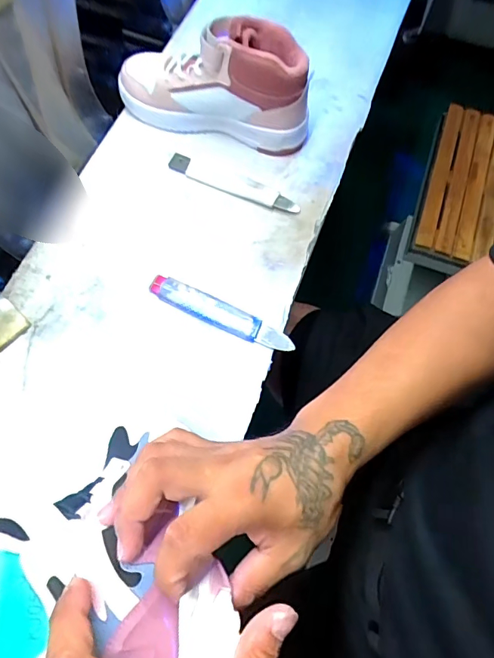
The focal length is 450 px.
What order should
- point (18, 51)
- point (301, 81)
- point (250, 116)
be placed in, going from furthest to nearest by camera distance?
point (250, 116) > point (301, 81) > point (18, 51)

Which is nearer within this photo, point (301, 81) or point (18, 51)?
point (18, 51)

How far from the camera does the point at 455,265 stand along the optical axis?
2.762 ft

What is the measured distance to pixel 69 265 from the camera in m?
0.502

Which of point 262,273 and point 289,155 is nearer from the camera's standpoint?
point 262,273

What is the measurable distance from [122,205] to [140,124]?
0.118 meters

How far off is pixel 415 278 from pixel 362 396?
82.1cm

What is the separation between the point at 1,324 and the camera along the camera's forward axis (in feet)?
1.545

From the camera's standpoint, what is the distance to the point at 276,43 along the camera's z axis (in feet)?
1.525

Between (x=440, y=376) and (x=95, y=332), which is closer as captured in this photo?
(x=440, y=376)

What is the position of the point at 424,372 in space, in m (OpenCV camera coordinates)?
(0.129, 0.032, 0.329)

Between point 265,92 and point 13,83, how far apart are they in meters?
0.247

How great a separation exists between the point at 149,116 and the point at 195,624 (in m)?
0.532

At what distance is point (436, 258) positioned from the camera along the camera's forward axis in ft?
2.728

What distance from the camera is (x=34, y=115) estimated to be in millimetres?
485

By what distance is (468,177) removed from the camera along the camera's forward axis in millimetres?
878

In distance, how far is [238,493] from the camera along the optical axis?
10.39 inches

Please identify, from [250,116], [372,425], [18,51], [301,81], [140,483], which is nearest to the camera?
[140,483]

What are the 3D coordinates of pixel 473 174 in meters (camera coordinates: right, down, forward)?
(0.443, -0.302, 0.885)

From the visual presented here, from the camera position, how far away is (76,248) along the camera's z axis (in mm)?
508

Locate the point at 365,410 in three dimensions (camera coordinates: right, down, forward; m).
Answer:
(0.083, 0.057, 0.317)

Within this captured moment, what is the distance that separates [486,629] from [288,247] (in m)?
0.383

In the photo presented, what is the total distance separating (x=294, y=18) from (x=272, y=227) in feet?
1.132
